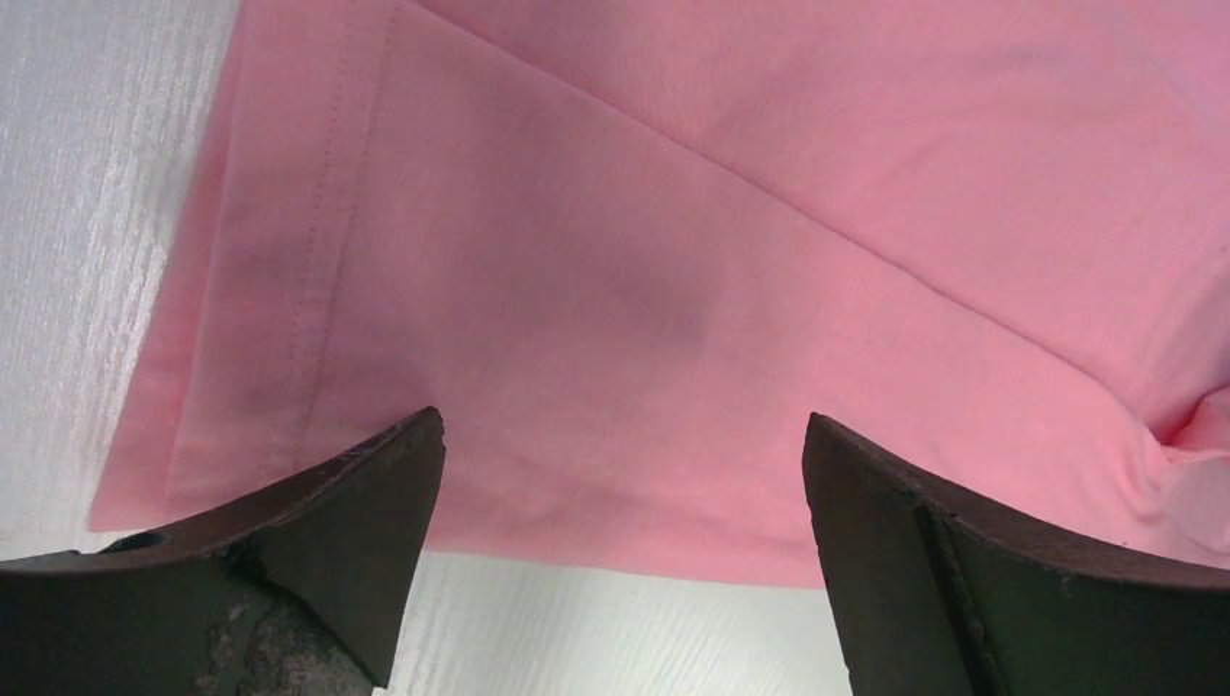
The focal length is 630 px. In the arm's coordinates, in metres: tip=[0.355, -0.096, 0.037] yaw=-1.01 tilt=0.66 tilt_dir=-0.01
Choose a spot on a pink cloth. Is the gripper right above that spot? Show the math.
Pink cloth: pixel (638, 228)
Going straight down, the gripper lands at: (583, 386)
Gap right in the picture ≈ 0.015 m
Gap up in the picture ≈ 0.043 m
Picture right, in the arm's axes = (cos(yaw), sin(yaw)) = (cos(-1.01), sin(-1.01)) = (0.532, -0.847)
Picture up, in the arm's axes = (-sin(yaw), cos(yaw)) = (0.847, 0.532)
Move = gap right · picture right + gap up · picture up = 0.015 · (0.532, -0.847) + 0.043 · (0.847, 0.532) = (0.044, 0.010) m
Target = tip + move = (0.355, -0.096) + (0.044, 0.010) = (0.399, -0.086) m
Length of the move = √(0.044² + 0.010²) = 0.045 m
Lined up (within 0.02 m)? 0.045 ≥ 0.02, so no
